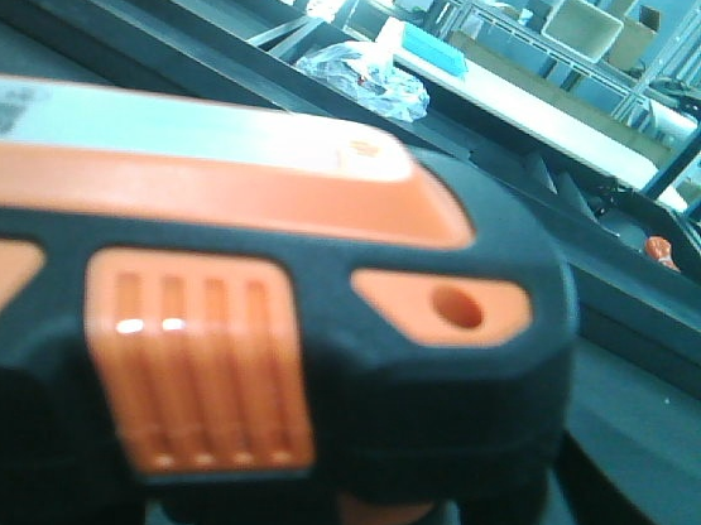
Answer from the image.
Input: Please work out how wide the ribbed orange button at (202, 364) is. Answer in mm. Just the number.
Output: 19
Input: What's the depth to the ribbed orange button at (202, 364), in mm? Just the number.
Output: 60
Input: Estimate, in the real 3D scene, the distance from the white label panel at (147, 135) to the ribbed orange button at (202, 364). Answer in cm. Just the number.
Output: 3.4
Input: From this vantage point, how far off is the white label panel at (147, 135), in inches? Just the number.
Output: 3.2
